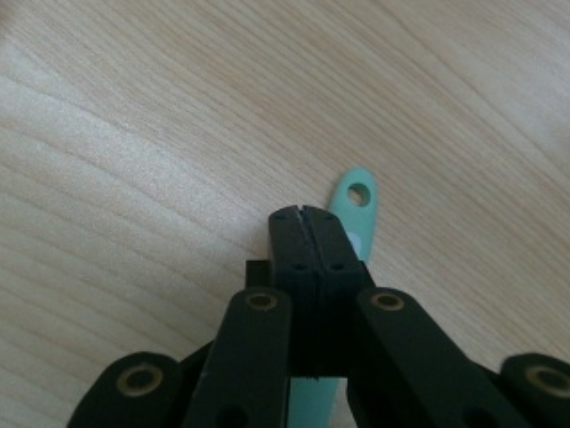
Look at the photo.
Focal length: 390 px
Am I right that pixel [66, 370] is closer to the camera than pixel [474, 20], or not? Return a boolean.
True
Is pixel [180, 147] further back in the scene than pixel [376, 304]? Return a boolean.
True
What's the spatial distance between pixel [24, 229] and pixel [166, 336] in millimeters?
They're about 48 millimeters apart.
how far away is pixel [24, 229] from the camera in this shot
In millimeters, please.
Somewhere near 100 millimeters.
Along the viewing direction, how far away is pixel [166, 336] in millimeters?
I'd say 104 millimeters.
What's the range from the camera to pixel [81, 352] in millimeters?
99 millimeters, roughly.
